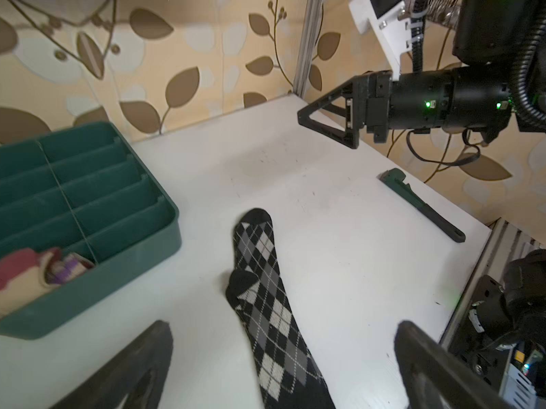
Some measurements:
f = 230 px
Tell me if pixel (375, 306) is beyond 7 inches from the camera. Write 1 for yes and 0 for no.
1
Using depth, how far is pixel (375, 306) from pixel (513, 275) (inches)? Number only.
7.7
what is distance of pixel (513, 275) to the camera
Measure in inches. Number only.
12.1
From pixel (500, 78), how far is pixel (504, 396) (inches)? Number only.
16.0
